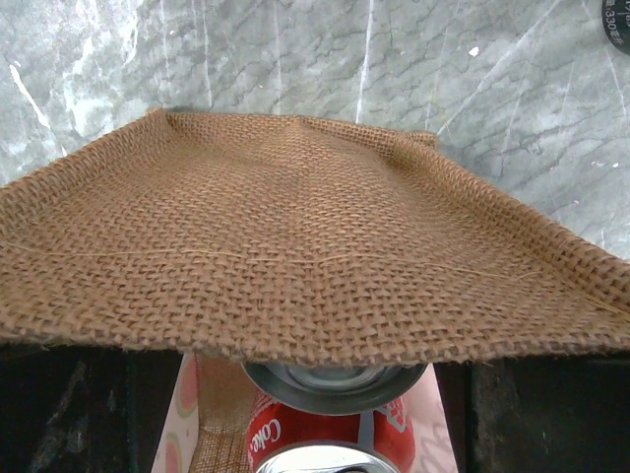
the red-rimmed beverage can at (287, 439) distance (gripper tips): 2.2in
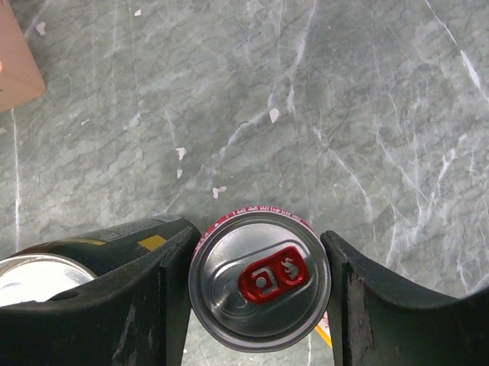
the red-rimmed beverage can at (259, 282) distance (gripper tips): 1.5in
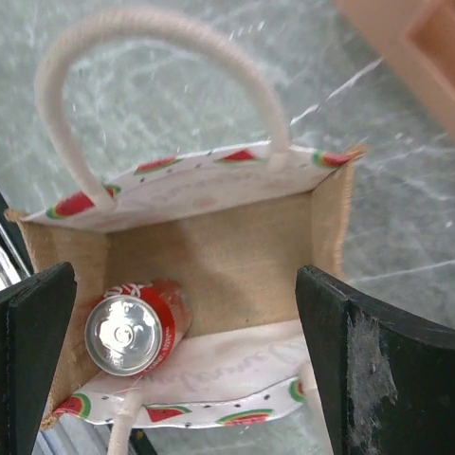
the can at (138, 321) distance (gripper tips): 4.6in
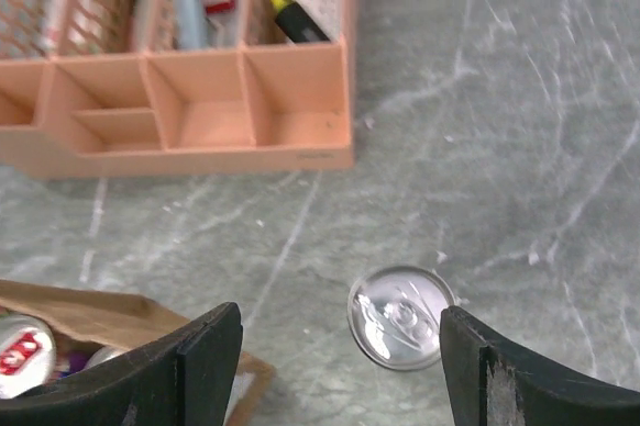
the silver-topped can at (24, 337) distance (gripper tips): 8.2in
